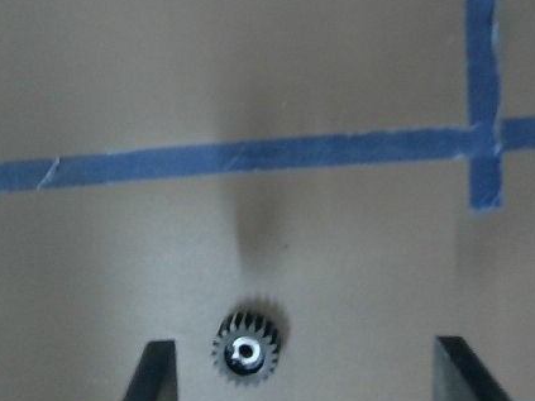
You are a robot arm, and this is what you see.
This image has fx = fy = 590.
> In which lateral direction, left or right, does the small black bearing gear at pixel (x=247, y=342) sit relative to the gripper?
The side of the gripper that the small black bearing gear at pixel (x=247, y=342) is on is the left.
